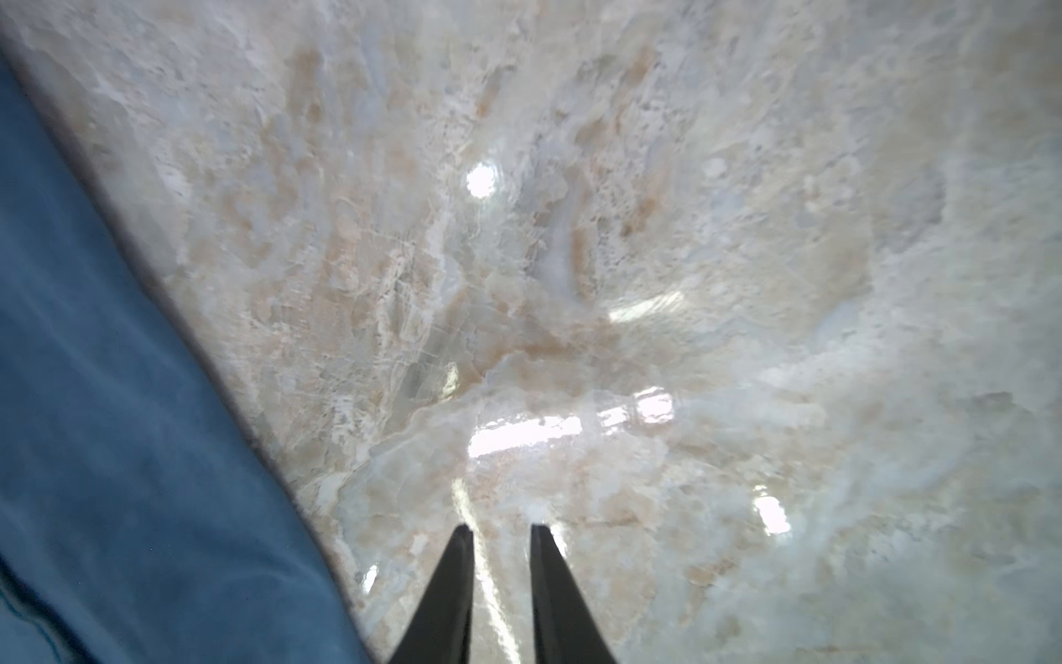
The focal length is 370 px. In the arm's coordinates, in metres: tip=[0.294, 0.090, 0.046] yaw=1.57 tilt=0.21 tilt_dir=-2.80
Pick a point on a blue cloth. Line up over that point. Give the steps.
Blue cloth: at (160, 551)
Where the gripper would land: (522, 458)
Gap right in the image ≈ -0.149 m
Gap up in the image ≈ -0.049 m
Image right, in the arm's axes = (cos(yaw), sin(yaw)) = (cos(1.57), sin(1.57)) = (0.001, 1.000)
Image up, in the arm's axes = (-sin(yaw), cos(yaw)) = (-1.000, 0.001)
Move = gap right · image right + gap up · image up = -0.149 · (0.001, 1.000) + (-0.049) · (-1.000, 0.001) = (0.049, -0.149) m
Goal = tip + move = (0.294, 0.090) + (0.049, -0.149) = (0.343, -0.059) m
Length of the move = √(0.049² + (-0.149)²) = 0.157 m
Lined up before the move (within 0.02 m)? 0.157 ≥ 0.02, so no
